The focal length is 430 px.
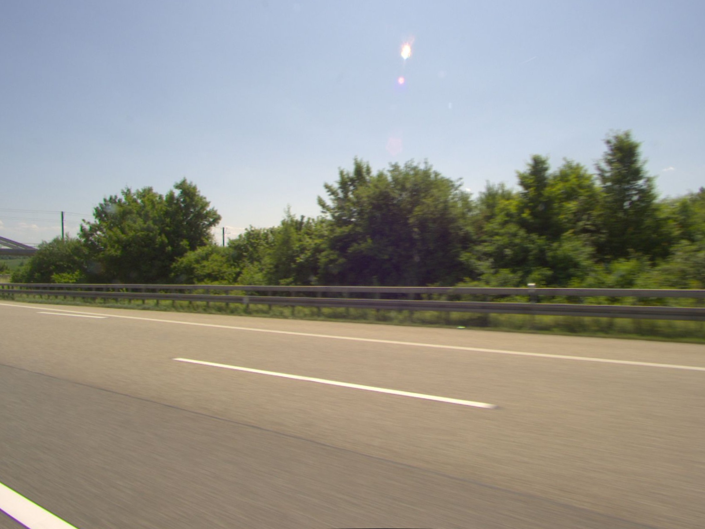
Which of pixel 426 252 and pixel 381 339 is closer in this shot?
pixel 381 339

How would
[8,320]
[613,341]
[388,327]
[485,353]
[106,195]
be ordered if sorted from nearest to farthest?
[485,353] < [613,341] < [388,327] < [8,320] < [106,195]

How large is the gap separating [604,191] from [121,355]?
691 inches

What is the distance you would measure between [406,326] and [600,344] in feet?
18.7

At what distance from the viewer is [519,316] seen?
43.3 feet

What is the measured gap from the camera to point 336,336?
1159cm

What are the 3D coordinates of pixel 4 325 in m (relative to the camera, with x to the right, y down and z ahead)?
(-11.38, 1.94, 14.89)

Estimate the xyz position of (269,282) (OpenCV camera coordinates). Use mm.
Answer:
(-4220, 910, 22423)

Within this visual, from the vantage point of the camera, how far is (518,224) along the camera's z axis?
17.3 m

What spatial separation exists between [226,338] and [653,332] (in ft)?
35.6

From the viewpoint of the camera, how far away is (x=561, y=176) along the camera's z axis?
65.2 feet

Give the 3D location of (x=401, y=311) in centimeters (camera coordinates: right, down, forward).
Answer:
(188, 173, 1634)

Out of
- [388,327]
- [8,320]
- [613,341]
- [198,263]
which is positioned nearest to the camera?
[613,341]

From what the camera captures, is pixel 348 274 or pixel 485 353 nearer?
pixel 485 353

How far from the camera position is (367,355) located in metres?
8.61

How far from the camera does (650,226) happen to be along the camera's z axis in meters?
15.9

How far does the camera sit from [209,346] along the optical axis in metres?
10.0

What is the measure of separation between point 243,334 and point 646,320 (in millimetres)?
10518

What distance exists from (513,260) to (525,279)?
1.07 meters

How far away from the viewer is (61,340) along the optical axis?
36.8 ft

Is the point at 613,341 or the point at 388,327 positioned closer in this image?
the point at 613,341

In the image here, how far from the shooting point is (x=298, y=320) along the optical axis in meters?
16.3

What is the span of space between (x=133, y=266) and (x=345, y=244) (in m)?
17.9
